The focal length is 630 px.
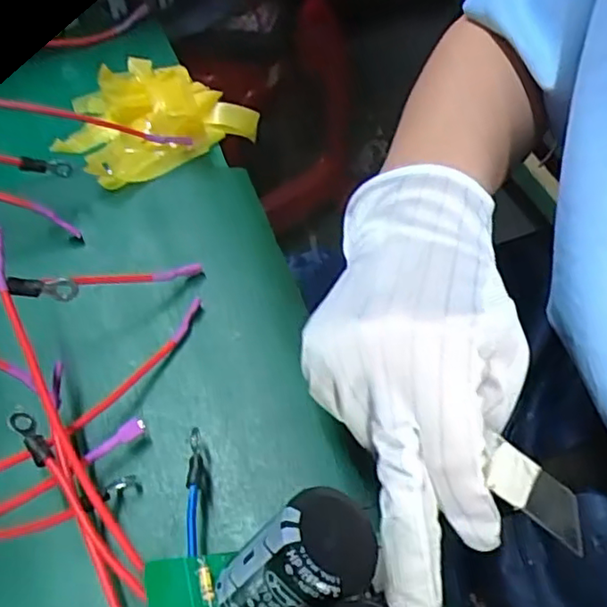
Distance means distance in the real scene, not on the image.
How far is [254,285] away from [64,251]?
0.114m

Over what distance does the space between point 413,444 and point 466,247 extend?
8.4 cm

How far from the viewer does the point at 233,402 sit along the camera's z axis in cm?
31.0

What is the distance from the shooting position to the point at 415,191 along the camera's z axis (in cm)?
27.3

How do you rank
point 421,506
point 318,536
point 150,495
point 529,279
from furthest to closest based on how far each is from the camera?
1. point 529,279
2. point 150,495
3. point 421,506
4. point 318,536

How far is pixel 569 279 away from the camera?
0.297 m

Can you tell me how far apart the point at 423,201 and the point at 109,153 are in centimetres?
21.5

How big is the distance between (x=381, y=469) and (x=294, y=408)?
8.1 cm

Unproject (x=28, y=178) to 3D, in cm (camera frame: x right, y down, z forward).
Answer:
(-16.1, -7.3, 36.8)

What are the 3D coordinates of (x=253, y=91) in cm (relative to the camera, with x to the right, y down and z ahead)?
(-8.2, -34.9, 103.6)

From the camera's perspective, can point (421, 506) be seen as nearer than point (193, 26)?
Yes

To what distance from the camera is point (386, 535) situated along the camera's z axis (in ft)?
0.772

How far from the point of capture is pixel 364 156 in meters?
1.399

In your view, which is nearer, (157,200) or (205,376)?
(205,376)

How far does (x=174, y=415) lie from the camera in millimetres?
308

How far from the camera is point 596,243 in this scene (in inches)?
11.13

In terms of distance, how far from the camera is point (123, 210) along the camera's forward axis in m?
0.370

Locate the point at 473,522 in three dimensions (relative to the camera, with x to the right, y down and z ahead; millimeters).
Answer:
(64, 83, 237)

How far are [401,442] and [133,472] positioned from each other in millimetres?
137

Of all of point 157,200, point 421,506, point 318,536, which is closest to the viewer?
point 318,536

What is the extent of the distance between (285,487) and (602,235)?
183 millimetres

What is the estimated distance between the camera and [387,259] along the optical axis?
0.252 m

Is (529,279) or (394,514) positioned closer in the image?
(394,514)
